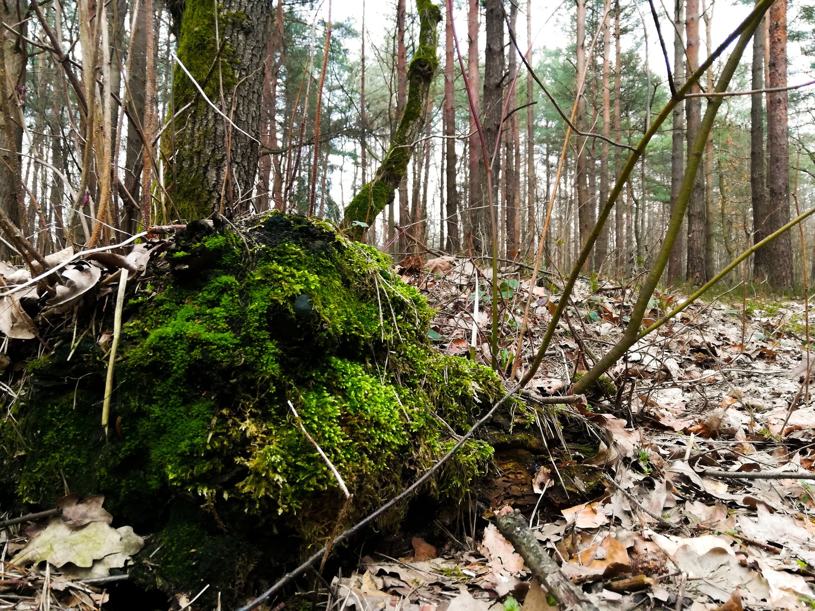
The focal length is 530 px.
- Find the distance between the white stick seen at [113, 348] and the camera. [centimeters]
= 49.0
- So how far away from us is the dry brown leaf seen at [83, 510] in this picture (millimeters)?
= 494
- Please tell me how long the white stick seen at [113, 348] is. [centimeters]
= 16.2
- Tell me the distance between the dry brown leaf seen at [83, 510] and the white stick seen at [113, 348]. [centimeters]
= 15.6
